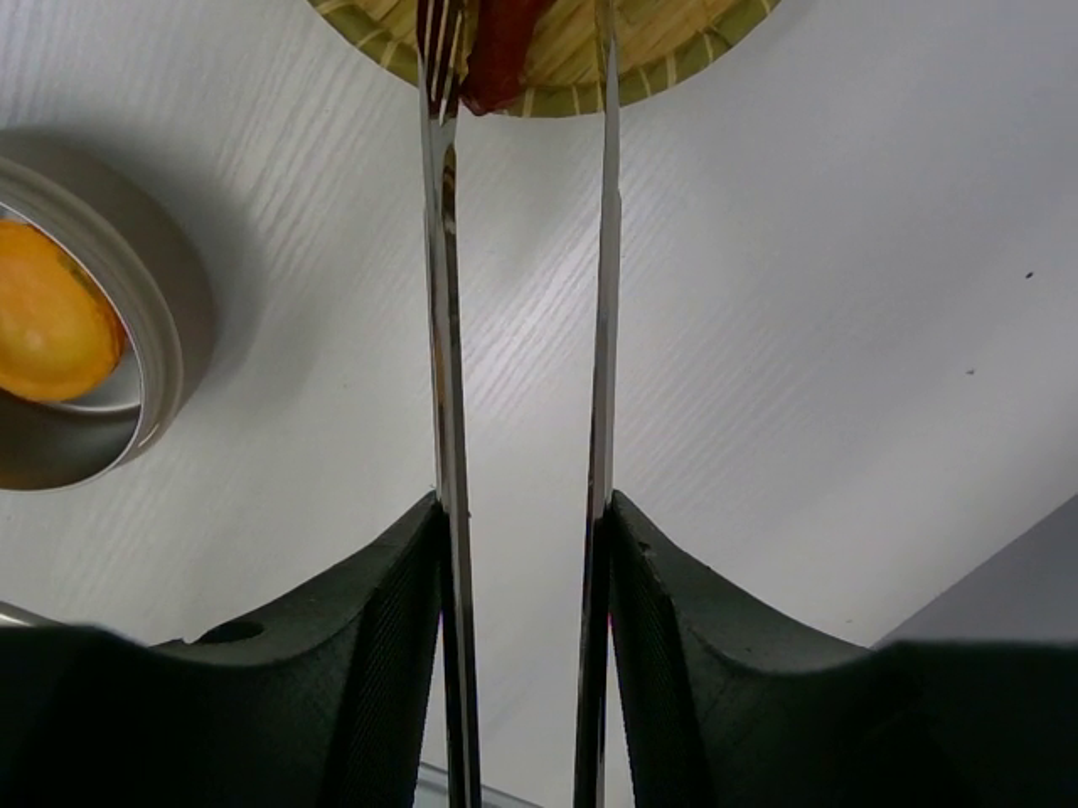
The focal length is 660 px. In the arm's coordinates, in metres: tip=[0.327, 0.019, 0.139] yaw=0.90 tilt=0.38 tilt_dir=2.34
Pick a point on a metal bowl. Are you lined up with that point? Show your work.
Metal bowl: pixel (58, 189)
Where the gripper would land: (509, 312)
Gap right in the image ≈ -0.133 m
Gap up in the image ≈ 0.052 m
Image right, in the arm's axes = (cos(yaw), sin(yaw)) = (cos(0.90), sin(0.90)) = (0.622, 0.783)
Image up, in the arm's axes = (-sin(yaw), cos(yaw)) = (-0.783, 0.622)
Move = gap right × image right + gap up × image up = -0.133 × (0.622, 0.783) + 0.052 × (-0.783, 0.622) = (-0.123, -0.072) m
Goal = tip + move = (0.327, 0.019) + (-0.123, -0.072) = (0.204, -0.053) m
Length of the move = √((-0.123)² + (-0.072)²) = 0.143 m
Lined up (within 0.02 m)? 0.143 ≥ 0.02, so no
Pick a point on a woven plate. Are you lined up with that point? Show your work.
Woven plate: pixel (667, 37)
Where the gripper would land: (509, 312)
Gap right in the image ≈ 0.048 m
Gap up in the image ≈ 0.094 m
Image right, in the arm's axes = (cos(yaw), sin(yaw)) = (cos(0.90), sin(0.90)) = (0.622, 0.783)
Image up, in the arm's axes = (-sin(yaw), cos(yaw)) = (-0.783, 0.622)
Move = gap right × image right + gap up × image up = 0.048 × (0.622, 0.783) + 0.094 × (-0.783, 0.622) = (-0.044, 0.096) m
Goal = tip + move = (0.327, 0.019) + (-0.044, 0.096) = (0.283, 0.115) m
Length of the move = √((-0.044)² + 0.096²) = 0.106 m
Lined up (within 0.02 m)? 0.106 ≥ 0.02, so no
